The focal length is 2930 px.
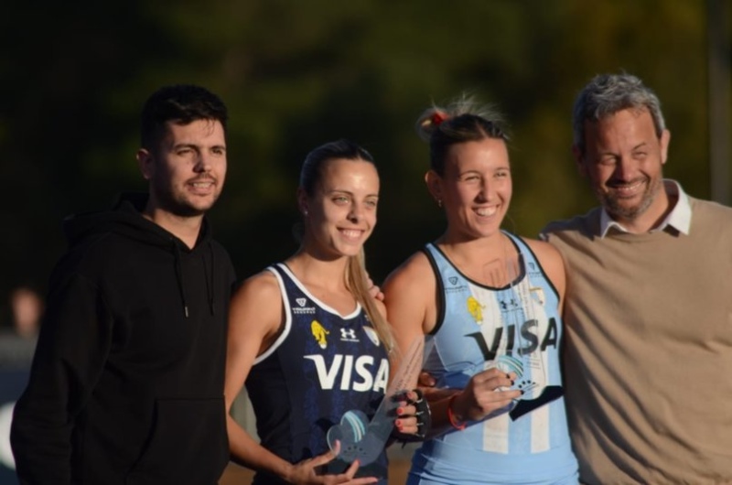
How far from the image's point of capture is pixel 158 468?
8948 millimetres

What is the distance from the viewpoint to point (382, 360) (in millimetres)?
10018

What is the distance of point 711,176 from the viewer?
37.7 metres

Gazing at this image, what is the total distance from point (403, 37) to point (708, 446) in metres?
45.9

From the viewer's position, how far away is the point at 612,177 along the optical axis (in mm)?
11066

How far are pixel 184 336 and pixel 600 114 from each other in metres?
2.64

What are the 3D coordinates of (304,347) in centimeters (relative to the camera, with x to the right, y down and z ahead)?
(-20, 35, 971)

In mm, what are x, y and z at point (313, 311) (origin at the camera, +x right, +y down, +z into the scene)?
(-177, 233, 9869)

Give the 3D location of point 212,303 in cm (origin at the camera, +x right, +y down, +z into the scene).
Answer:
(-49, 19, 938)

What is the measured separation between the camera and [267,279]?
988 centimetres

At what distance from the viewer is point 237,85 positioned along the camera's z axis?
54.7 metres

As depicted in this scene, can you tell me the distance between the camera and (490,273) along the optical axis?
34.8 ft

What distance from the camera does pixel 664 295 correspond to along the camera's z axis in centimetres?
1088

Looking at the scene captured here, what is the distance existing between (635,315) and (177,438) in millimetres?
2490

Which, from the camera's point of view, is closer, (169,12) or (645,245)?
(645,245)

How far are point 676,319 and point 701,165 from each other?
36.5 meters

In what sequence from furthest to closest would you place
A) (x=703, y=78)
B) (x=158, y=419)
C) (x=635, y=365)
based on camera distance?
(x=703, y=78) → (x=635, y=365) → (x=158, y=419)

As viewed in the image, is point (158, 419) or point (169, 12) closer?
point (158, 419)

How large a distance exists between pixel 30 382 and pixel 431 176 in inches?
105

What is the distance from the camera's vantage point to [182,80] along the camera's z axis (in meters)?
51.4

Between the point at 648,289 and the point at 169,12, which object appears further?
the point at 169,12

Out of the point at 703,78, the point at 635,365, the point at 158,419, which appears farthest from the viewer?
the point at 703,78

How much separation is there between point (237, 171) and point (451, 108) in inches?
1640
